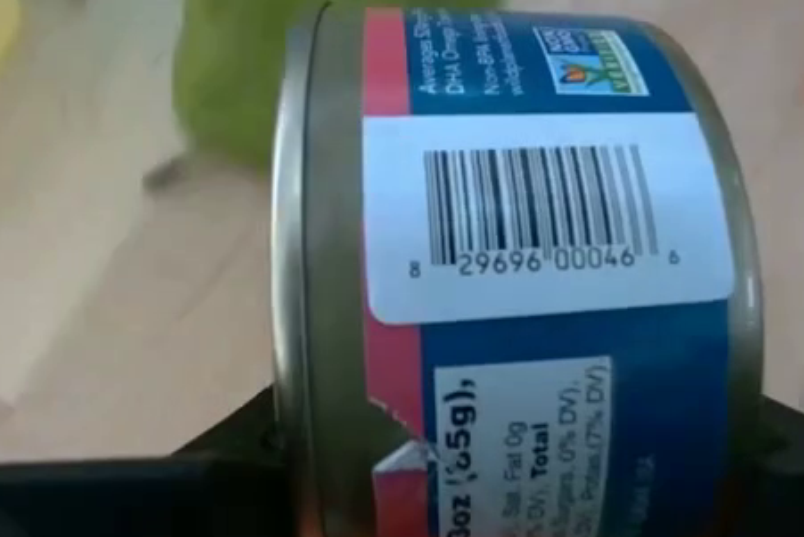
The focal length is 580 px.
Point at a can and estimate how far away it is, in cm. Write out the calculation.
Location: (521, 329)
Edges: (273, 276), (758, 276)
Size in pixels = 758 - 273 = 485 px
Real size ~ 5.1 cm
Distance from the camera = focal length * real size / size in pixels = 580 * 5.1 / 485 = 6.1 cm
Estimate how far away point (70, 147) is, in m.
0.156
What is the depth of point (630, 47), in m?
0.075
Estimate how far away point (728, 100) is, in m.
0.171
